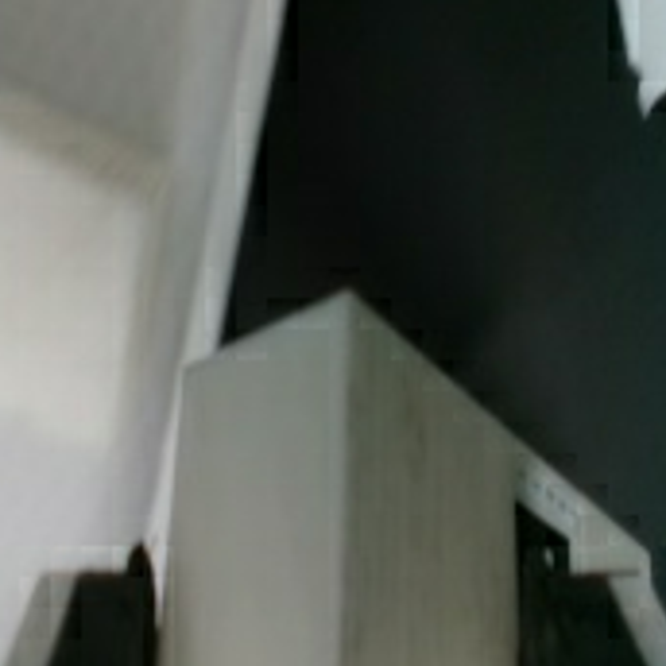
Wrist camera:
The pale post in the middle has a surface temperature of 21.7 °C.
What's the spatial distance between the surface at (319, 242) and the point seen at (435, 137)?
Answer: Estimated: 3.4 centimeters.
Where along the depth axis is the surface at (67, 466), counting from the camera?
Answer: It's 15.8 centimeters away.
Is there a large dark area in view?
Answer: Yes, there is.
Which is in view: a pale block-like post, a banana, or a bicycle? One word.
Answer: Post
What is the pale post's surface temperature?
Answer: 21.7 °C
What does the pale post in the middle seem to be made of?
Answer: Wood, by its look
Between the surface at (253, 36) and the point seen at (435, 137), which is at greater depth?
Answer: The point seen at (435, 137) is further.
